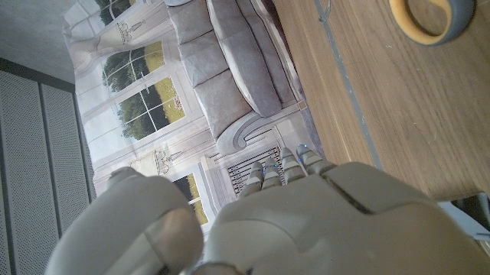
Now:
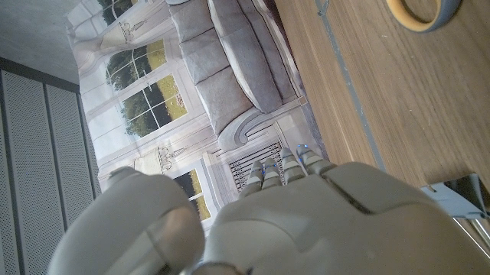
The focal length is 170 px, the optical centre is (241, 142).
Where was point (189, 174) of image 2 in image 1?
[187, 178]
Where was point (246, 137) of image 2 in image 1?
[245, 141]
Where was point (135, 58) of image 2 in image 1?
[132, 59]
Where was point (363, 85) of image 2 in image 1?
[365, 94]
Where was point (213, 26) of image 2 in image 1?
[213, 28]
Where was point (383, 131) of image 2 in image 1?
[386, 142]
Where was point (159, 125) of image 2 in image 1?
[156, 128]
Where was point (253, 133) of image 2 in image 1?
[251, 137]
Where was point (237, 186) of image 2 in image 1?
[235, 191]
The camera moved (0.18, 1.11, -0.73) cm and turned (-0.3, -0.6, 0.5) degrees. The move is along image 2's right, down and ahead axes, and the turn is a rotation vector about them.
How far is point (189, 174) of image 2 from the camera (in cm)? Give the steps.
Match in image 1: (187, 178)
Lens distortion: small
Corrected for the turn = (187, 178) rotated by (0.3, 0.6, -0.5) degrees = (189, 177)
Shift in y = 177 − 174 = 3 px, too small to triangulate
Depth ≈ 64.0 cm
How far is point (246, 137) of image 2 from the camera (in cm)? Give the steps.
Match in image 1: (245, 141)
Lens distortion: small
Corrected for the turn = (245, 141) rotated by (0.3, 0.6, -0.5) degrees = (247, 140)
Shift in y = 140 − 137 = 3 px, too small to triangulate
Depth ≈ 61.8 cm
